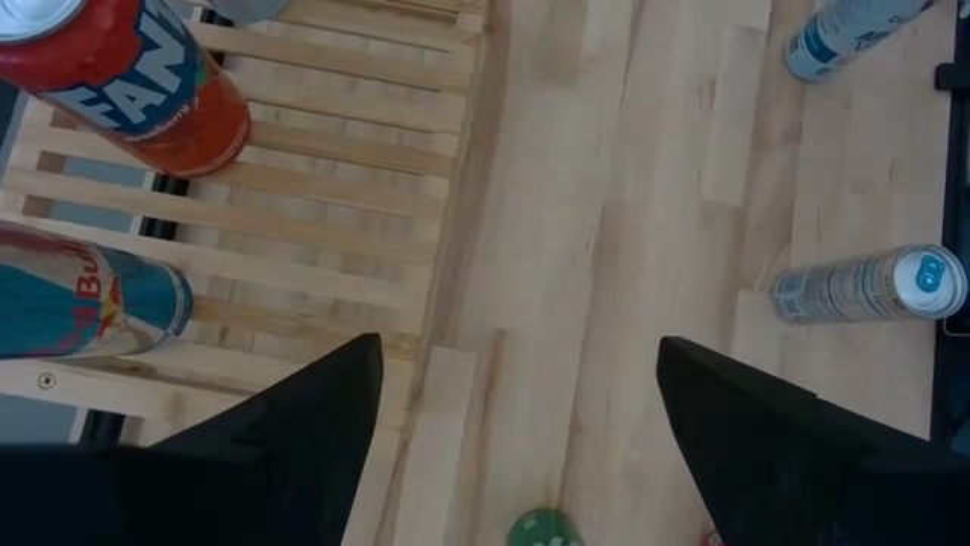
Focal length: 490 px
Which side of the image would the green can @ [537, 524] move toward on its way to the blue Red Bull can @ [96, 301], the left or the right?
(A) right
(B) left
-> B
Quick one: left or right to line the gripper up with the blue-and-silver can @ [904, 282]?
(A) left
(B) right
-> B
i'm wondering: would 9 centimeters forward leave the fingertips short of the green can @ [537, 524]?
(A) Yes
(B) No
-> A
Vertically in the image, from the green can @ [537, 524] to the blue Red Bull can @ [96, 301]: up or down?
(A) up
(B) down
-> A
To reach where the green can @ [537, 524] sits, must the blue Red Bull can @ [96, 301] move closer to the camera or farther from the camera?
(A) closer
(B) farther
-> B
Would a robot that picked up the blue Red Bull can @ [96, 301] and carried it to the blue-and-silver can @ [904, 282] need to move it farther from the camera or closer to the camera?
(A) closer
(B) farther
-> B
